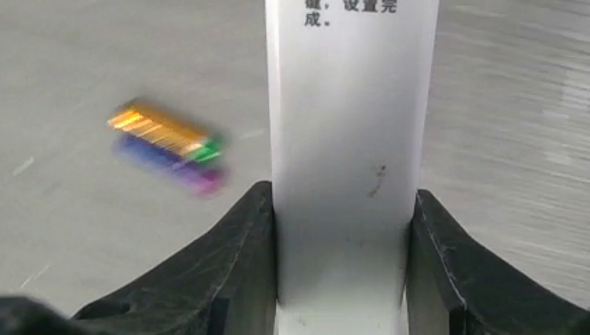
1. Point to the white bar-shaped remote, then give the depth in centimetres. Not visible? Then just say "N/A".
(353, 48), 11 cm
